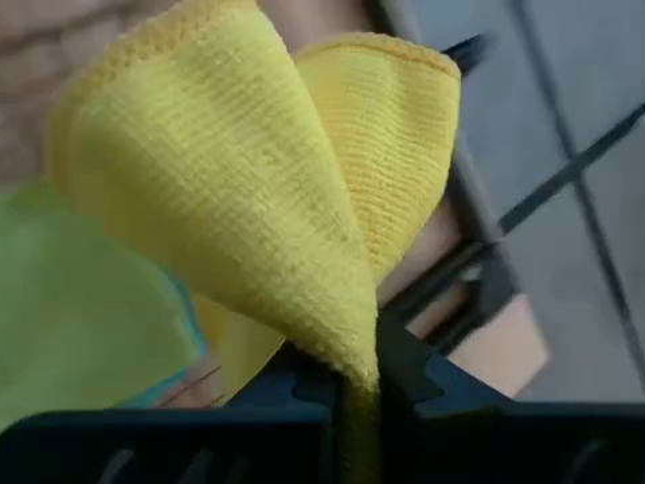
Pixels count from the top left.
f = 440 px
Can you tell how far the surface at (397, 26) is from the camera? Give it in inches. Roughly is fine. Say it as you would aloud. Sixteen inches
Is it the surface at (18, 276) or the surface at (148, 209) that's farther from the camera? The surface at (18, 276)
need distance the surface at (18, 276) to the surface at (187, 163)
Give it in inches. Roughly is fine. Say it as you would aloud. Nine inches
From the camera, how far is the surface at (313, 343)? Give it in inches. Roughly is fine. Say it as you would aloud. Three inches
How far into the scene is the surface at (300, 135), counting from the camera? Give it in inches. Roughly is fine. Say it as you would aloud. Three inches
